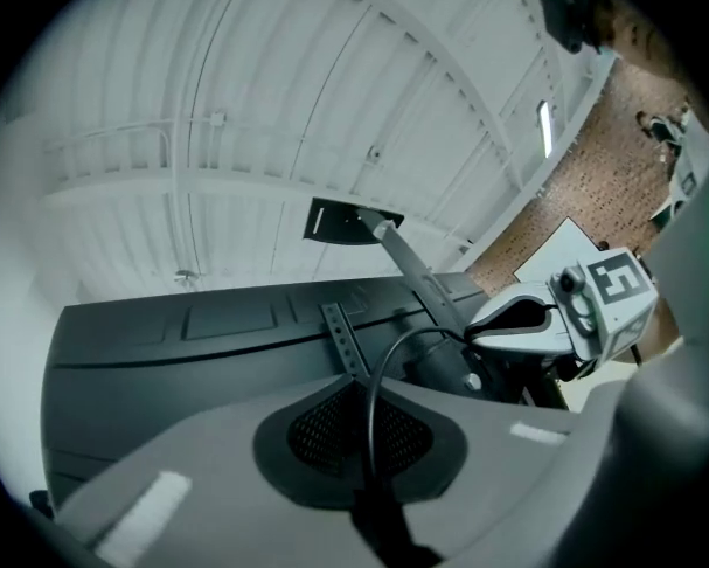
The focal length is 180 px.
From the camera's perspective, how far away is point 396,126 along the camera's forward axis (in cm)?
116.4

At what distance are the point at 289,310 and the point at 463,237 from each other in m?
3.869

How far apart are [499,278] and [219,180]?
4.253 m

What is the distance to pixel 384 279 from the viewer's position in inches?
17.01

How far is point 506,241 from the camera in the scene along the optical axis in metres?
2.764

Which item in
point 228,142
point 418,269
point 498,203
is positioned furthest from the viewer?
point 498,203

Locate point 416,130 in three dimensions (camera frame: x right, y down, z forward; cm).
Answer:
(55.0, -136.2, 123.2)

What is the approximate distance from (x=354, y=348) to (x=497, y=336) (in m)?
0.157

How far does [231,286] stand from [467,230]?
398.3 cm

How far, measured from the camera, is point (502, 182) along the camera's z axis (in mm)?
2238

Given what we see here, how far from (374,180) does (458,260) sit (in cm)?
296.6

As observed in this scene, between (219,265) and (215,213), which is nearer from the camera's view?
(215,213)

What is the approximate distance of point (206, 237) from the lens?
3.968 ft

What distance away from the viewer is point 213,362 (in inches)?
6.27

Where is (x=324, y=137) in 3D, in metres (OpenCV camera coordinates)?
(-0.215, -1.069, 1.061)

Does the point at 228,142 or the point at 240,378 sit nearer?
the point at 240,378

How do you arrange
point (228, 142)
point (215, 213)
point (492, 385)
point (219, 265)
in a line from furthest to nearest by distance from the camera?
1. point (219, 265)
2. point (215, 213)
3. point (228, 142)
4. point (492, 385)

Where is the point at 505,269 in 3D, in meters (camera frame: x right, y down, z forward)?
(2.902, -0.296, 2.807)

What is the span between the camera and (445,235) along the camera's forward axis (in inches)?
100.74

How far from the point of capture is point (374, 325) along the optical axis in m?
0.294

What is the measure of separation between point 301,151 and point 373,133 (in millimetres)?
583

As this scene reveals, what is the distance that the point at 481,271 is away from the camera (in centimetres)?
318.0
